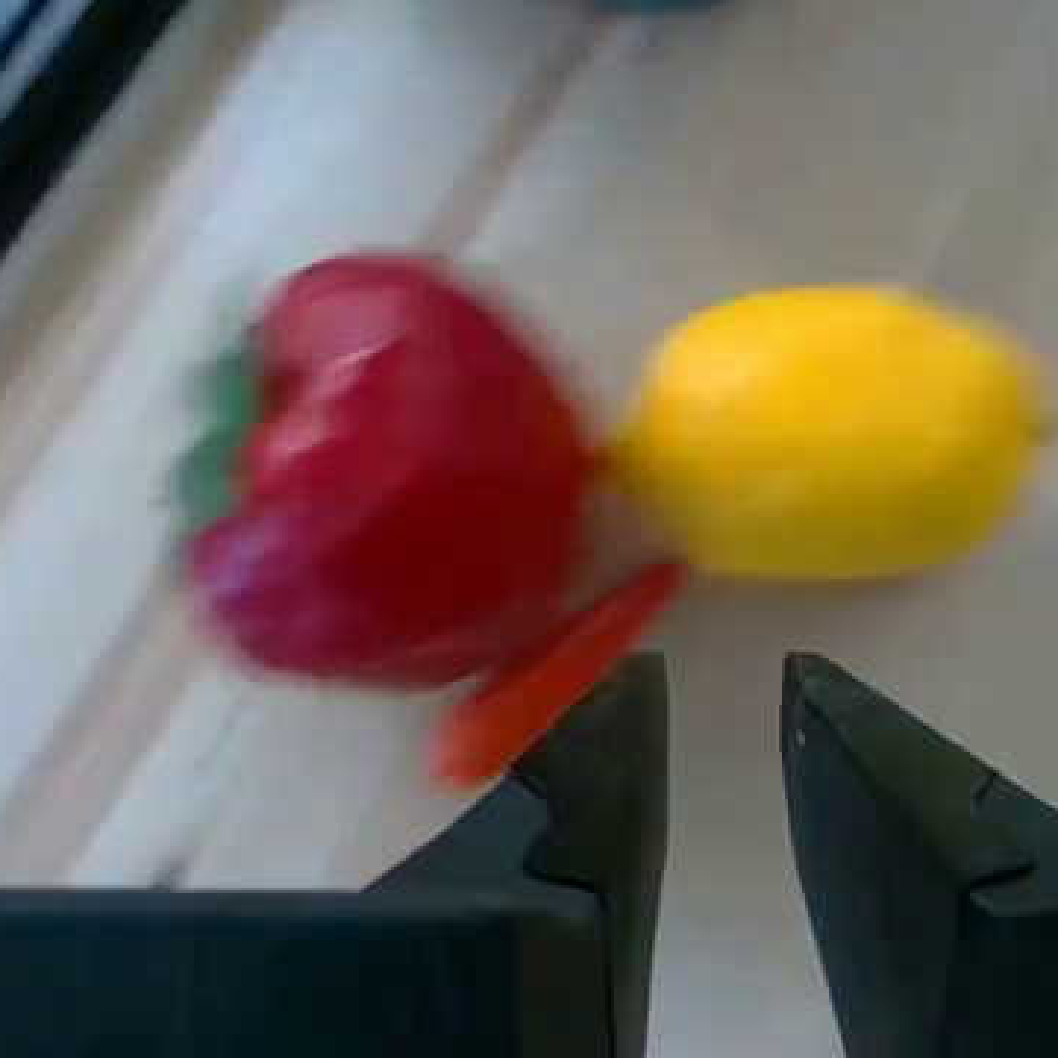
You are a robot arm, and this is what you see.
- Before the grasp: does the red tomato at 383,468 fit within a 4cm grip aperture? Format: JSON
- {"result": false}
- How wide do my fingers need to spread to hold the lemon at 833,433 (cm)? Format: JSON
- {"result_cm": 4.5}
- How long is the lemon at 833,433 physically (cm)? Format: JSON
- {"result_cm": 6.8}
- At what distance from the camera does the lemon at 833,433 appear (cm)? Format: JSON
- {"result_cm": 13.7}
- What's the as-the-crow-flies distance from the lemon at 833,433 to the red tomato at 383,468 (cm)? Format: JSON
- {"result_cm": 6.3}
